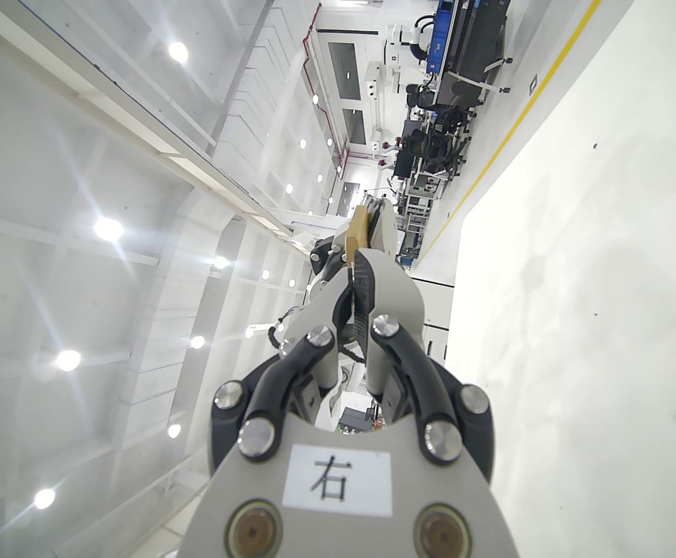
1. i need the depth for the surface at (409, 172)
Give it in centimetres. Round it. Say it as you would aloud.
Five hundred ten centimetres.
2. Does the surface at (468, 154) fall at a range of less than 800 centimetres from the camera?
Yep.
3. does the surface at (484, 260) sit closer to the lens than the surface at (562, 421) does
Nope.
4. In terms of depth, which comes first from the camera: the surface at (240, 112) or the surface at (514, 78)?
The surface at (514, 78).
